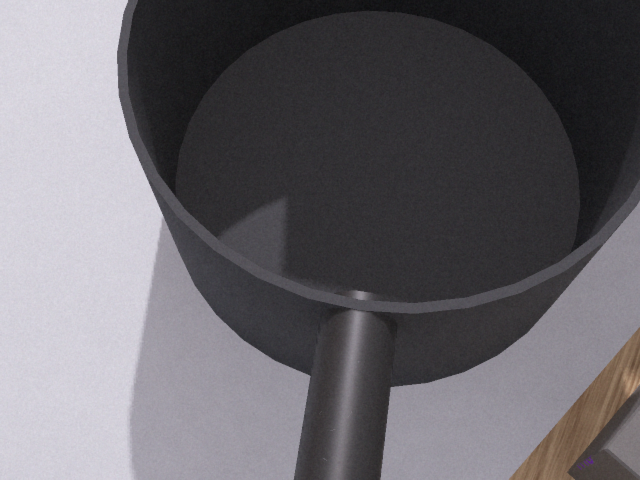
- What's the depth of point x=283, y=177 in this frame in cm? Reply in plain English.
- It's roughly 37.4 centimeters from the lens.
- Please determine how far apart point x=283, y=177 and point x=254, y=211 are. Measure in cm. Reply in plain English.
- The distance is about 1.8 centimeters.
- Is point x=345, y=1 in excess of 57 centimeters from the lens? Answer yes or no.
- no
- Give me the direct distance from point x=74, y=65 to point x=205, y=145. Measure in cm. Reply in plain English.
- Straight line: 7.0 centimeters.
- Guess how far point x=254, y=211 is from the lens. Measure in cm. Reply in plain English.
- Point x=254, y=211 sits about 36.8 centimeters away.
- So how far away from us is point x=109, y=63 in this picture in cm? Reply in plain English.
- I'd say 39.8 centimeters.
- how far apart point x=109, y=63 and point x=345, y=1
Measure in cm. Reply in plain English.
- Straight line: 10.2 centimeters.
